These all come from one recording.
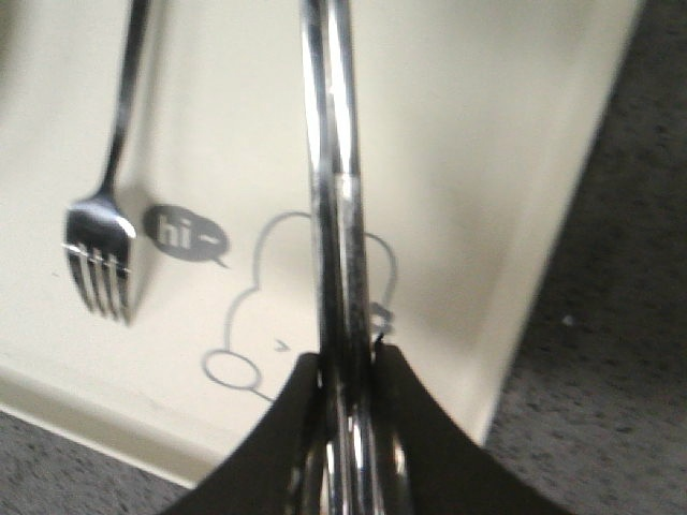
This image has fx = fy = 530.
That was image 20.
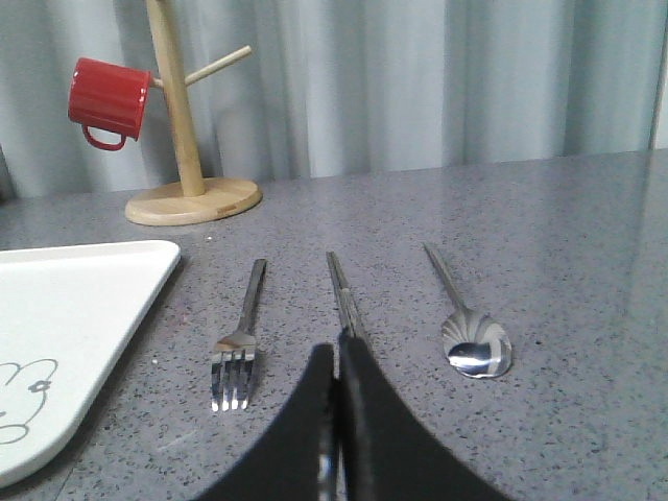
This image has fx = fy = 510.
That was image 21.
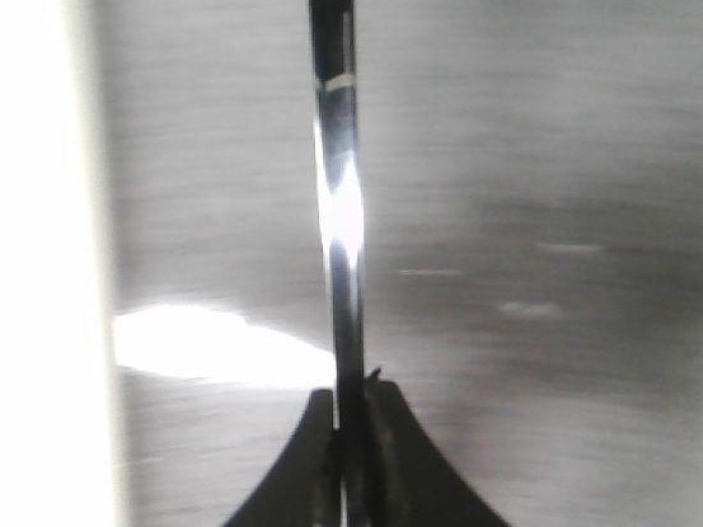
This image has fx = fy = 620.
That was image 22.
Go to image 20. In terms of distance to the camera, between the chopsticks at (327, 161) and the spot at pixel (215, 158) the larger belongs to the spot at pixel (215, 158).
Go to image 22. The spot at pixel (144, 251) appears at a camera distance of 19.0 centimetres.
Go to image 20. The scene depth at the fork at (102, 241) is 18.0 centimetres.
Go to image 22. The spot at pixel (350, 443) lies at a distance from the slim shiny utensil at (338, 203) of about 3.8 centimetres.
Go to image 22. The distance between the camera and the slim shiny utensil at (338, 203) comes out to 9.5 centimetres.
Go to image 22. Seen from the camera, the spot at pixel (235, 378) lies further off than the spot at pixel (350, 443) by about 9.5 centimetres.
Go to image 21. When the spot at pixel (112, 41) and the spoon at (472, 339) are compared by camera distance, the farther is the spot at pixel (112, 41).
